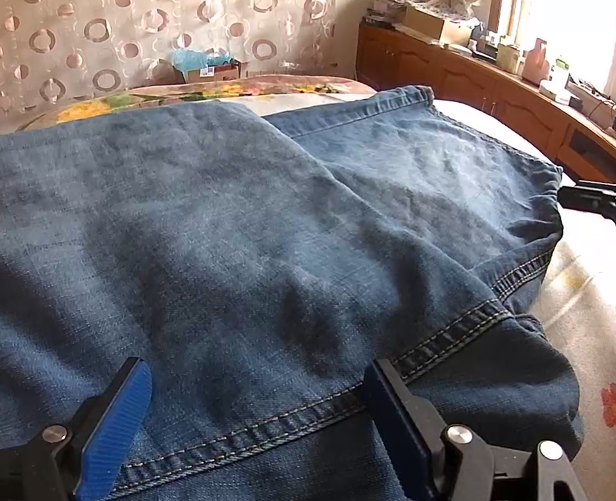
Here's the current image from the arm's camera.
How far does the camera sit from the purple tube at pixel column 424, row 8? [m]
No purple tube in this image
What's the depth of the point at column 385, row 72 in this frame? [m]
1.841 m
Locate a wooden cabinet with one point.
column 490, row 92
The cardboard box at pixel column 209, row 67 or the point at column 247, row 169, farther from camera?
The cardboard box at pixel column 209, row 67
Looking at this photo, what's the depth of the point at column 420, row 249? [m]
0.144 m
